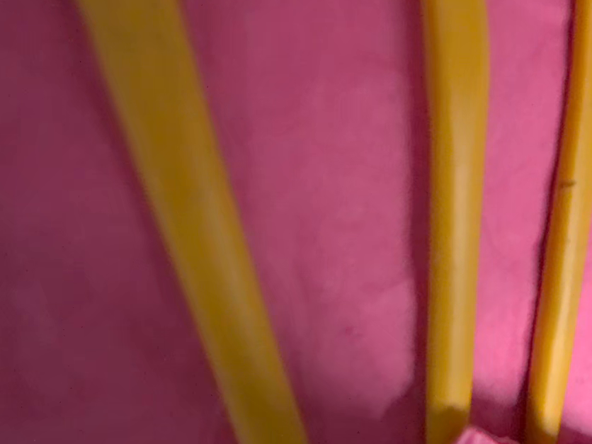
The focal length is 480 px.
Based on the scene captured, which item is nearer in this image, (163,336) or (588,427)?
(163,336)

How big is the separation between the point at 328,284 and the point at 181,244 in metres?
0.02

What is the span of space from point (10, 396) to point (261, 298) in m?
0.03

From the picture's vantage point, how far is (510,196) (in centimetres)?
7.1

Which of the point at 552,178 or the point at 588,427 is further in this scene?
the point at 588,427

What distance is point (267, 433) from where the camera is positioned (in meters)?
0.07

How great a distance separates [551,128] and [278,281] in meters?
0.05

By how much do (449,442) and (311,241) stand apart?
4.4 cm

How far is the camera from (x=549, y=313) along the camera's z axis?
0.08m

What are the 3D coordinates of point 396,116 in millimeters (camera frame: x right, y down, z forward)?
(13, -13, 62)

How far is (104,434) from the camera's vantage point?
0.230 ft

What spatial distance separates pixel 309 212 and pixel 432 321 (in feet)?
0.08

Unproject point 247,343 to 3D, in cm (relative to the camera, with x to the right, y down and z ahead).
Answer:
(-0.6, 1.5, 6.6)

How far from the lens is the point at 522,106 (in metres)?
0.07

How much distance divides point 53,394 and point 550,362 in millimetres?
77

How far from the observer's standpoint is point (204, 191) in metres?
0.06

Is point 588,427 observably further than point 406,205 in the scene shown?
Yes

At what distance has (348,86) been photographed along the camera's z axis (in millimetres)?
59

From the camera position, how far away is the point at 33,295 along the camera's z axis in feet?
0.20

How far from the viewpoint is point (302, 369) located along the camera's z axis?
0.07m

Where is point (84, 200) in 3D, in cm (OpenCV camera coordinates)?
(-2.0, -0.2, 5.9)
